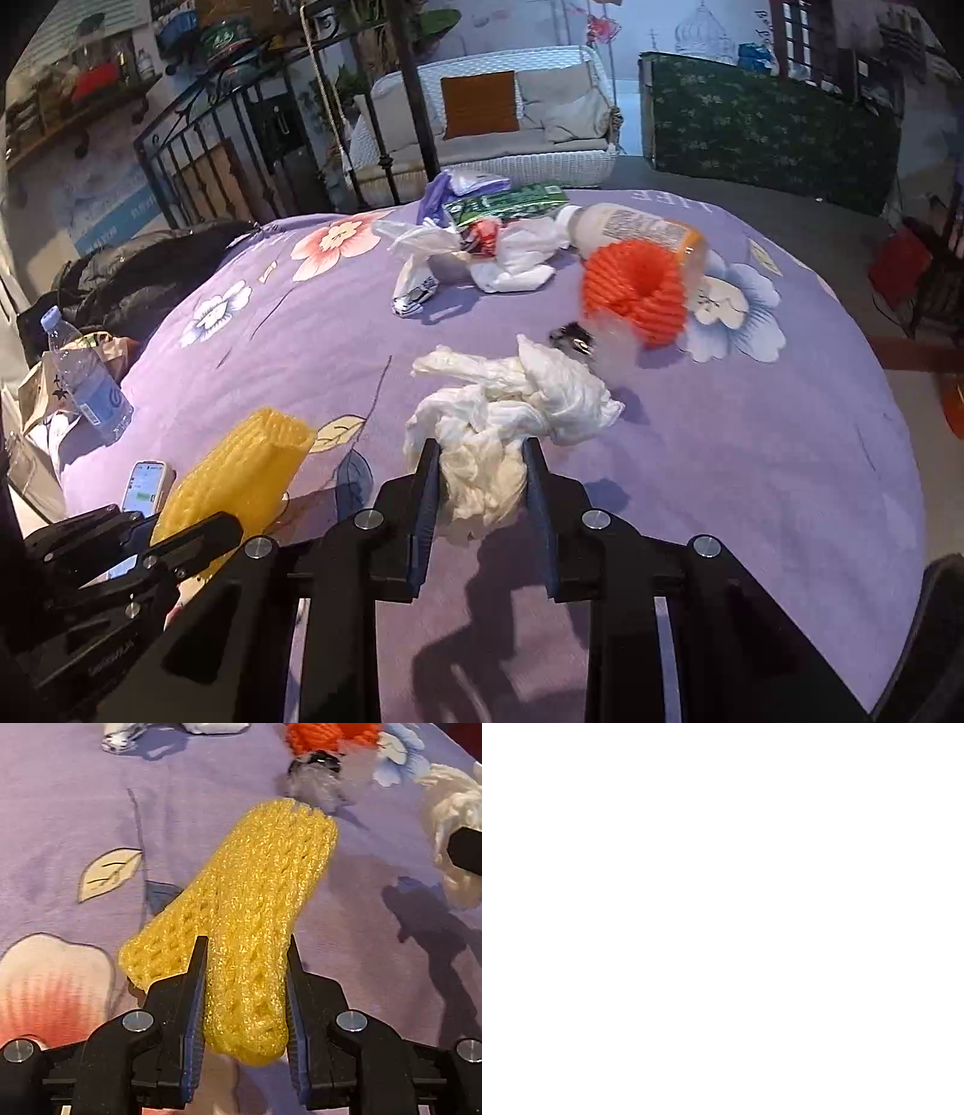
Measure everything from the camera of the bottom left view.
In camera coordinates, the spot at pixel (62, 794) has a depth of 24.1 centimetres.
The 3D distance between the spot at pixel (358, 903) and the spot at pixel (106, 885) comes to 14.5 centimetres.
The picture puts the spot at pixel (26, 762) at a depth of 25.0 centimetres.
